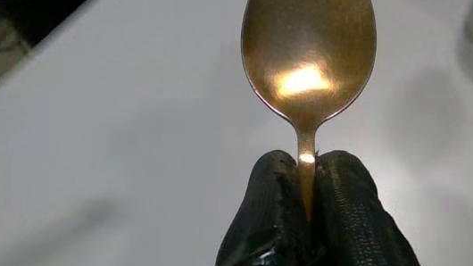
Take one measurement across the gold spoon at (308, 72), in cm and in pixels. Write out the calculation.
True span ≈ 4.1 cm
Edges: (243, 45), (358, 93)
Apparent span = √((358 - 243)² + (93 - 45)²) = 125 px
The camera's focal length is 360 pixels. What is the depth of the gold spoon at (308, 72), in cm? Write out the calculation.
Distance = focal length × true span / apparent span = 360 × 4.1 / 125 = 11.8 cm
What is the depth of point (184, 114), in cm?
21.2
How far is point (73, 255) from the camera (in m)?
0.167
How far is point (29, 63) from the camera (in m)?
0.259
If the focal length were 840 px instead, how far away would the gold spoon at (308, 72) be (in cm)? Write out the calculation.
Distance = focal length × true span / apparent span = 840 × 4.1 / 125 = 27.6 cm
